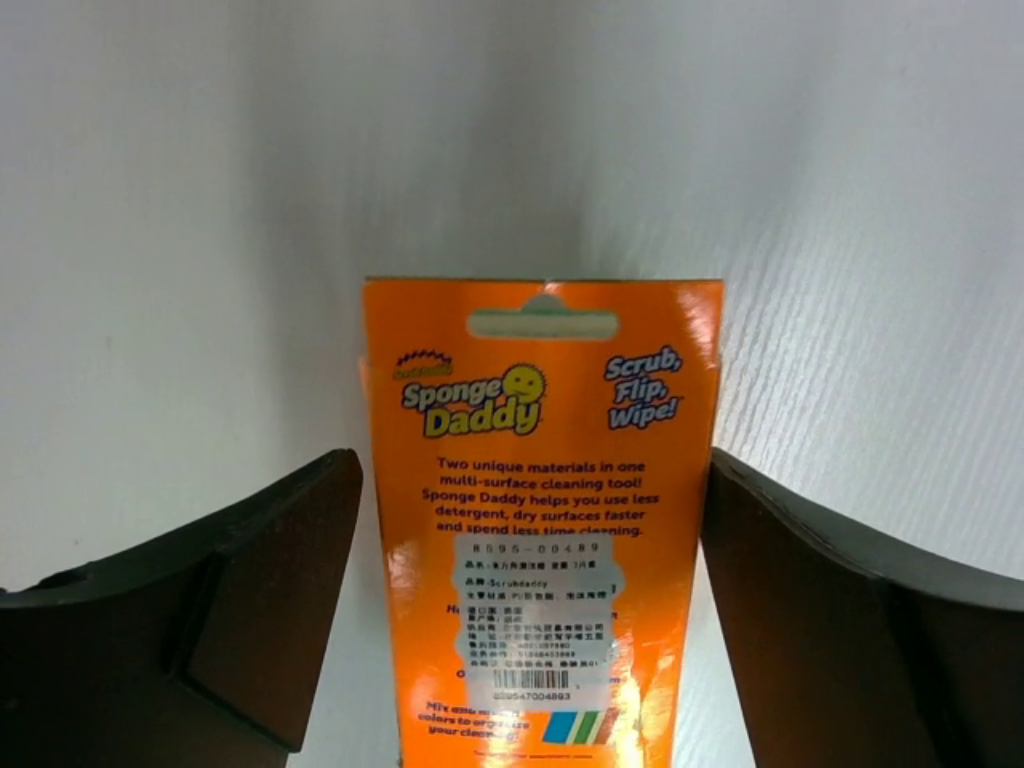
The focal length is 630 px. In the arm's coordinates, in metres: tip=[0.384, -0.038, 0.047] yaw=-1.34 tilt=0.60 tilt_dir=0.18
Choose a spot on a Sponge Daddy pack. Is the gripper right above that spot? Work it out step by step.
Sponge Daddy pack: pixel (543, 536)
Where the gripper would land: (524, 465)
Offset right in the image ≈ 0.003 m
Offset up in the image ≈ -0.007 m
Image right, in the arm's axes = (cos(yaw), sin(yaw)) = (cos(-1.34), sin(-1.34)) = (0.229, -0.973)
Image up, in the arm's axes = (-sin(yaw), cos(yaw)) = (0.973, 0.229)
Move = offset right × image right + offset up × image up = 0.003 × (0.229, -0.973) + (-0.007) × (0.973, 0.229) = (-0.006, -0.005) m
Goal = tip + move = (0.384, -0.038) + (-0.006, -0.005) = (0.378, -0.043) m
Distance to move = √((-0.006)² + (-0.005)²) = 0.008 m
Lined up (within 0.02 m)? 0.008 < 0.02, so yes
